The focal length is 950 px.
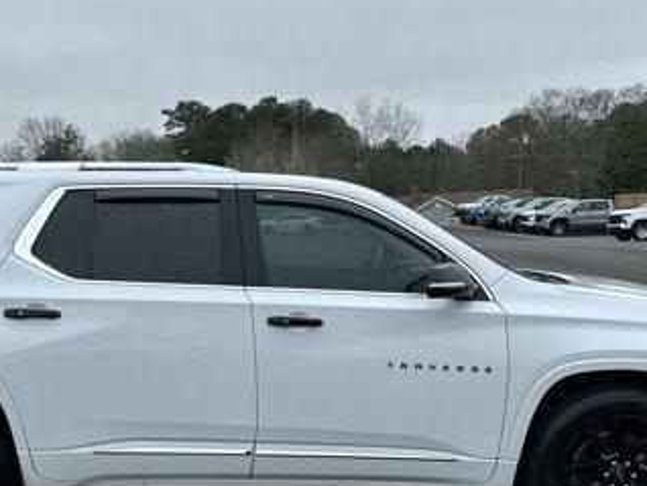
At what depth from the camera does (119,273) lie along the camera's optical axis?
4.24m

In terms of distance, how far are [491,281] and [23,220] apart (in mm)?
2171

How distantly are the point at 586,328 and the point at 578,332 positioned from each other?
42 mm

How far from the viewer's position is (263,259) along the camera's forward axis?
4.32 metres

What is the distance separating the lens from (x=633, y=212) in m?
41.8

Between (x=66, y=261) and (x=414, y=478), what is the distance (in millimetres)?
1861

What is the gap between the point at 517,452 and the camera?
428 cm

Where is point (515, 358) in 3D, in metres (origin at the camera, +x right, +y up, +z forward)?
(0.85, -0.52, 4.24)

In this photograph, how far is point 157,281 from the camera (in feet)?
13.9

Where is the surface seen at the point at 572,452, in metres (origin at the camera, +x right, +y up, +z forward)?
(1.14, -0.96, 4.36)

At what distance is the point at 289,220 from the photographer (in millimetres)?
4444

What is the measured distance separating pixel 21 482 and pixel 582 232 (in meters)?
47.3

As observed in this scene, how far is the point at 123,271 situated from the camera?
4.25 meters

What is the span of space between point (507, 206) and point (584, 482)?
2270 inches

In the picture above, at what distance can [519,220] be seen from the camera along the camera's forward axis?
54.0 meters

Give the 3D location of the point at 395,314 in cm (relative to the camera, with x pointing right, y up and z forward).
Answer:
(32, -32, 421)

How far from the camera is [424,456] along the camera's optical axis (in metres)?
4.21

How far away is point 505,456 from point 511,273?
2.82ft
